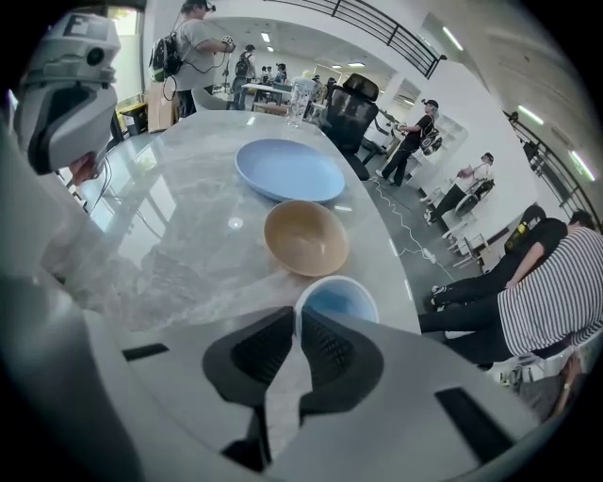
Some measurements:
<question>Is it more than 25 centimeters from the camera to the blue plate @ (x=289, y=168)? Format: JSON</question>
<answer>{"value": true}</answer>
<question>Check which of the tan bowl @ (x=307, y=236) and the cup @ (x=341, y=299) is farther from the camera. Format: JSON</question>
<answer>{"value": "tan bowl"}</answer>
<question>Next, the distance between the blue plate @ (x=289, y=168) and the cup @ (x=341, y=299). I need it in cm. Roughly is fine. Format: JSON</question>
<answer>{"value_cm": 32}</answer>
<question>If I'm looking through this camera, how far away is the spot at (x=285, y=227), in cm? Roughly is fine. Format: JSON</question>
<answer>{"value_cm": 22}</answer>
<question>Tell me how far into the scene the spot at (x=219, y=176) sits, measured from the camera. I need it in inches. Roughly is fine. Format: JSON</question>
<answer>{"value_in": 11}</answer>
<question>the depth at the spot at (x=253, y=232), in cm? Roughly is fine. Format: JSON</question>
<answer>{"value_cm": 23}</answer>
